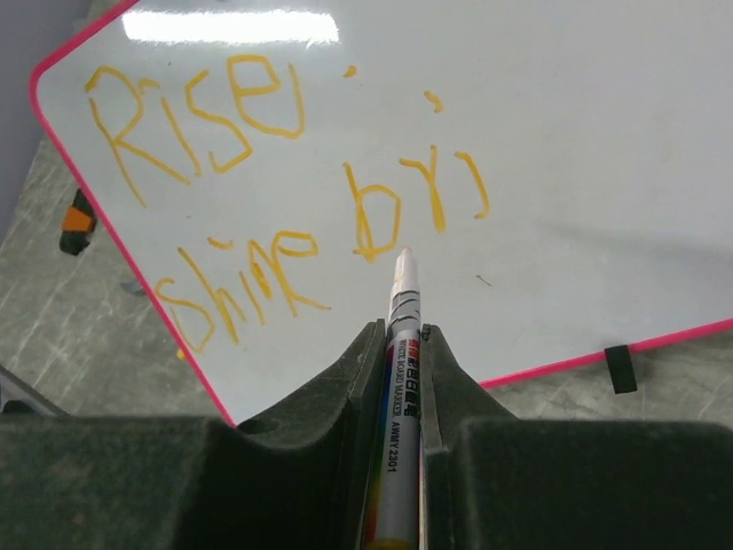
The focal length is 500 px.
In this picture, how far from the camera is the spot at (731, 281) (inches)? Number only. 9.5
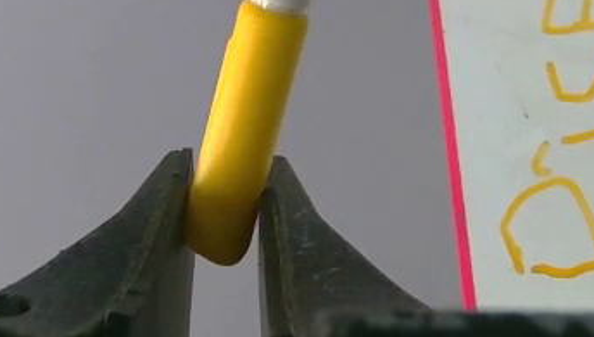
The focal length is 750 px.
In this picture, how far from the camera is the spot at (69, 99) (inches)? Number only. 25.5
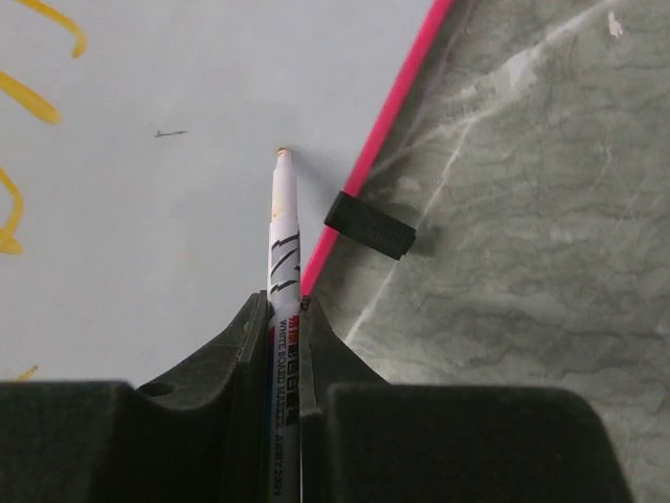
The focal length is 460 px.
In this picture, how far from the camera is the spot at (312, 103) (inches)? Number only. 7.0
